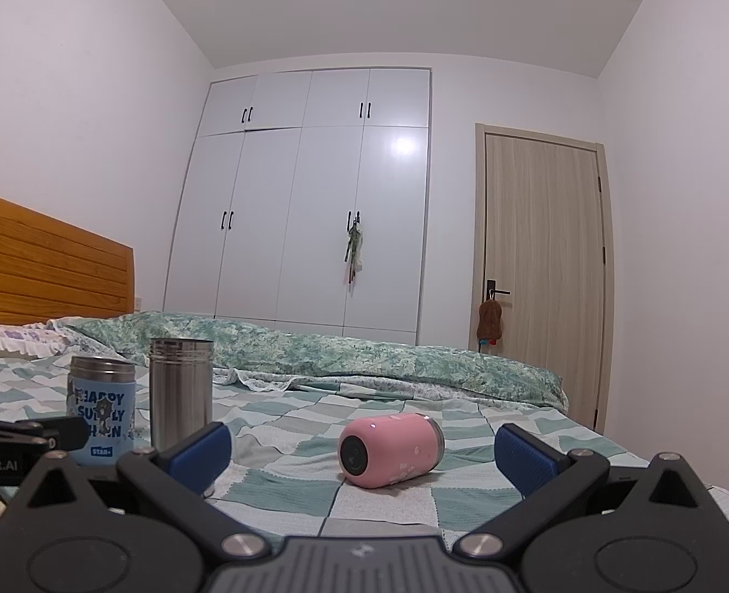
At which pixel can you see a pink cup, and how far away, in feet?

column 391, row 449, 1.4 feet

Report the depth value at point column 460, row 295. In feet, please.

7.7

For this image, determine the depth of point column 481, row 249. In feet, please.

7.8

